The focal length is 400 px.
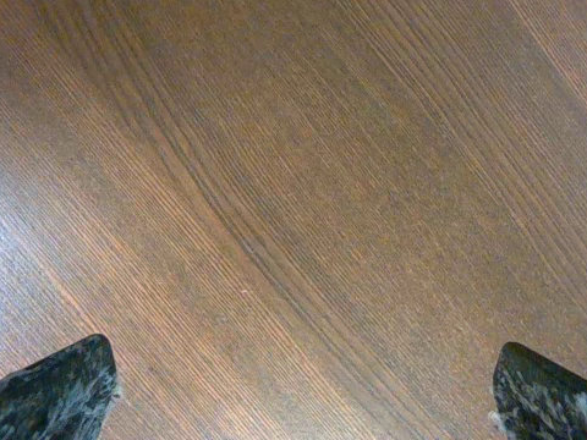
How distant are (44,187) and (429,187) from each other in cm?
26.2

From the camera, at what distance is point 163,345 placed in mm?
267

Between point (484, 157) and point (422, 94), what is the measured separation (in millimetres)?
65

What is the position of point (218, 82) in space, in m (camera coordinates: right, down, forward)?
(-0.051, -0.095, 0.276)

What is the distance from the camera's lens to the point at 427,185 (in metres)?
0.283

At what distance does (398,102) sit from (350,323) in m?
0.162

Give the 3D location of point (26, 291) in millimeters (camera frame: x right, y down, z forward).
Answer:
(-172, 46, 263)

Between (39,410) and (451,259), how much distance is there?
26.5 cm

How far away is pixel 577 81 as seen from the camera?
29.4 cm

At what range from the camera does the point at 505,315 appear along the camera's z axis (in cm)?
28.3

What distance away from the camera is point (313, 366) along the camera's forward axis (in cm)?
27.3

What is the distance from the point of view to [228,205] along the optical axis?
274mm

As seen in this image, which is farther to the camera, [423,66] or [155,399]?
[423,66]

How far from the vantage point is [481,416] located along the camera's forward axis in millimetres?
279

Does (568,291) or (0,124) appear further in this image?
(568,291)

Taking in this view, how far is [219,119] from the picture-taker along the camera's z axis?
27.6cm
